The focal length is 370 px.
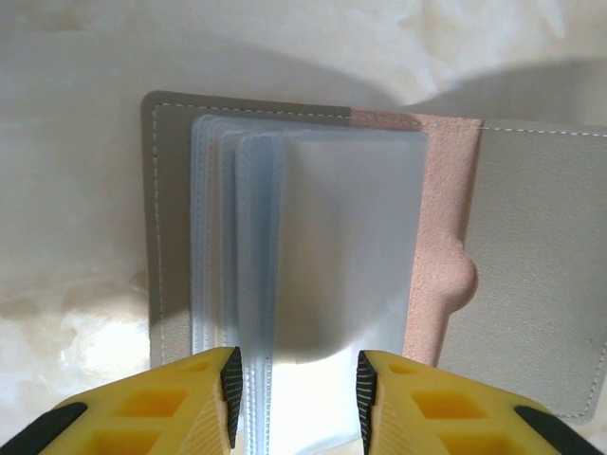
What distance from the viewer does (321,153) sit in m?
0.092

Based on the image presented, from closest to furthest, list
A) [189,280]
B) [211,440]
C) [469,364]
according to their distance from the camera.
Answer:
[211,440]
[189,280]
[469,364]

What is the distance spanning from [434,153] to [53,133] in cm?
10.6

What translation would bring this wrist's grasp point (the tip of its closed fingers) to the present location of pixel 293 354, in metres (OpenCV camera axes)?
(-0.002, -0.001, 0.008)

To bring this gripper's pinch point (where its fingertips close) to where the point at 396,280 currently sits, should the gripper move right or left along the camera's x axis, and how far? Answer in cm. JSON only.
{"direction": "right", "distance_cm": 3.0}

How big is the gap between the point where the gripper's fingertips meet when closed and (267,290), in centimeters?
2.1

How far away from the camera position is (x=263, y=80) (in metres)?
0.103

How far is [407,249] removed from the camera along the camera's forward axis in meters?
0.114

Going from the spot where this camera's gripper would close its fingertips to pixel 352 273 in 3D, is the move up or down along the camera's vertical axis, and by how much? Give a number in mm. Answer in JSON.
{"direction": "up", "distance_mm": 23}

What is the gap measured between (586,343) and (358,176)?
0.353ft

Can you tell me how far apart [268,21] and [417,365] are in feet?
0.307

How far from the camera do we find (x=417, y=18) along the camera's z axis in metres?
0.111

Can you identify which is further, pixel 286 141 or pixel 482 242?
pixel 482 242

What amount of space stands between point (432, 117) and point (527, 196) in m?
0.040

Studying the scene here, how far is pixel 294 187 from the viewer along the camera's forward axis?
9.0 centimetres

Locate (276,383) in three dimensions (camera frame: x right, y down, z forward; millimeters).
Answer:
(-6, 42, 103)

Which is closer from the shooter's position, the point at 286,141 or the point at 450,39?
the point at 286,141

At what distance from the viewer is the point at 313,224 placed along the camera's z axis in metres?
0.093

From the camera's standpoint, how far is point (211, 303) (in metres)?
0.110

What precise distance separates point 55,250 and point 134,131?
3.9 cm

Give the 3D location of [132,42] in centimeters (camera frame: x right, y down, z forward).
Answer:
(-4.1, -4.7, 9.2)

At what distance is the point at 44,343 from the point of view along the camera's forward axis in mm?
105

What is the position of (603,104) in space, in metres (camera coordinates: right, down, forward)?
(0.116, -0.048, 0.140)

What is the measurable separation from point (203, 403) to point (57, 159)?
2.85 inches

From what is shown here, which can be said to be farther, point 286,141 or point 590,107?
point 590,107

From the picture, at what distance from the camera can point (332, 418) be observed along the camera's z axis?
0.368 feet

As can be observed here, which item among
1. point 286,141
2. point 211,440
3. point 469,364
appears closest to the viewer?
point 211,440
